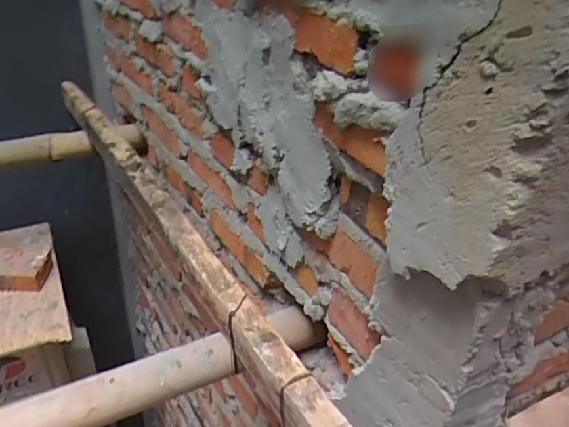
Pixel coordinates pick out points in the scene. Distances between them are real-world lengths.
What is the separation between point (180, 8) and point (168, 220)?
322 mm

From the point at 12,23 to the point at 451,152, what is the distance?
1.043m

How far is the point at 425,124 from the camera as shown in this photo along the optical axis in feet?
1.221

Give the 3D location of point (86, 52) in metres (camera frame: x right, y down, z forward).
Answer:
(-0.475, -0.386, 1.173)

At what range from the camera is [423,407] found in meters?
0.486

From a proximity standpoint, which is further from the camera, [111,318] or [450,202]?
[111,318]

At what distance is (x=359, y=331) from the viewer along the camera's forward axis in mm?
572

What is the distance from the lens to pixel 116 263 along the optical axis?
1.473m

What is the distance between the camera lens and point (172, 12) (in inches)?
30.43

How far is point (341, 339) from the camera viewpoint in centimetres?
60.6

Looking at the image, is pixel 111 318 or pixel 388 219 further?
pixel 111 318

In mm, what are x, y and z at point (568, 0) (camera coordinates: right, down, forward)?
(150, -113, 269)

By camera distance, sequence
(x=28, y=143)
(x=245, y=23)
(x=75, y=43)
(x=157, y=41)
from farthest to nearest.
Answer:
(x=75, y=43) > (x=28, y=143) > (x=157, y=41) > (x=245, y=23)

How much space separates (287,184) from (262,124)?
8.2 centimetres

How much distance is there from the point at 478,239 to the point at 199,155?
591 millimetres

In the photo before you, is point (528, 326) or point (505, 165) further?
point (528, 326)

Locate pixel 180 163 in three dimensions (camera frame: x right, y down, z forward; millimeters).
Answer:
(-198, -95, 935)

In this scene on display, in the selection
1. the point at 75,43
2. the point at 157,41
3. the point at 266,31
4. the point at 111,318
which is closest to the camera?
the point at 266,31

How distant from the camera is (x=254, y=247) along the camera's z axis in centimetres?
75.6

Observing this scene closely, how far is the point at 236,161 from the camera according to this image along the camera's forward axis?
734 mm

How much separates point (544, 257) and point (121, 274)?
4.322 ft

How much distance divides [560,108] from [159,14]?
694 millimetres

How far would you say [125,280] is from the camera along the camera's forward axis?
1498mm
